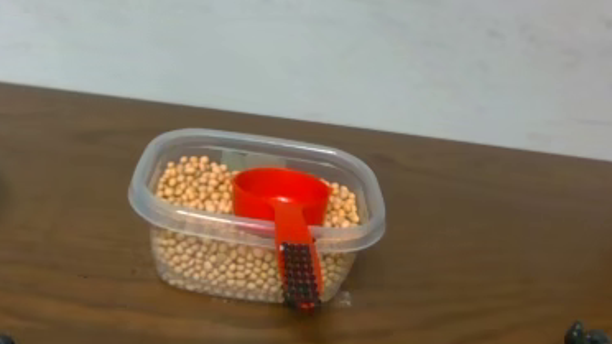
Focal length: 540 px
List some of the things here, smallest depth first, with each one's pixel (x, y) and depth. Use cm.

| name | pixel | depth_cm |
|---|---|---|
| clear plastic container | [204, 247] | 31.5 |
| red measuring scoop | [296, 201] | 35.1 |

